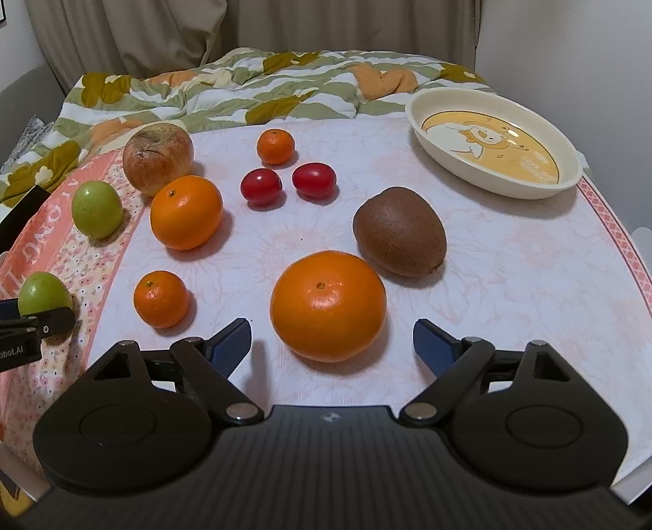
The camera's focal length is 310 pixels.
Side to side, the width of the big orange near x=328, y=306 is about 57 mm.
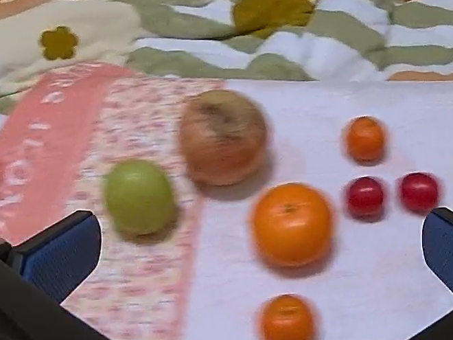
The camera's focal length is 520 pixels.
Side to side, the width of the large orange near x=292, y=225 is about 55 mm.
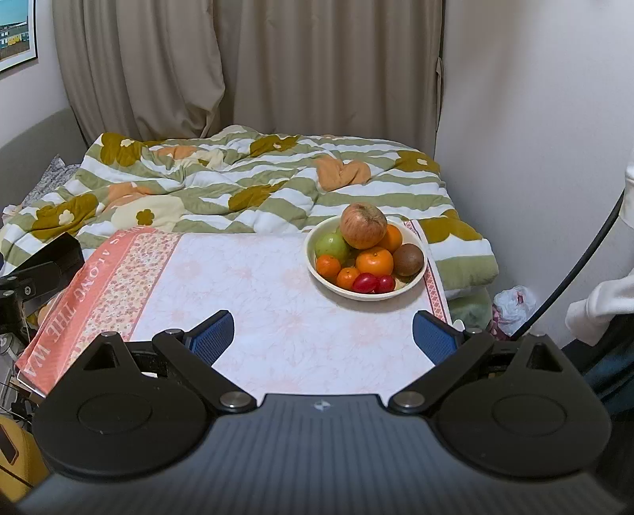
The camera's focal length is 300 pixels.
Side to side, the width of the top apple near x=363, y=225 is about 70 mm.
